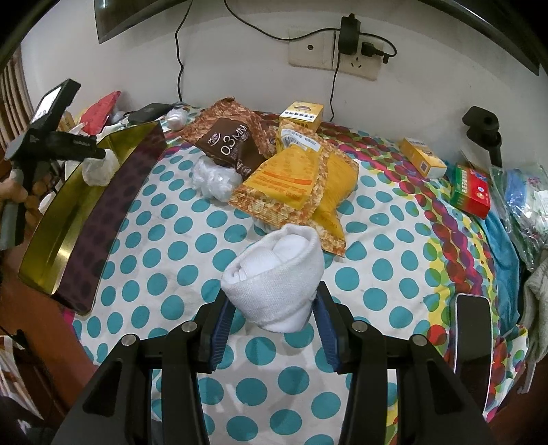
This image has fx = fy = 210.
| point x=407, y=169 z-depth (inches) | 11 |
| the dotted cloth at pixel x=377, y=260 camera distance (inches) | 8 |
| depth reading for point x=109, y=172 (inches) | 11 |
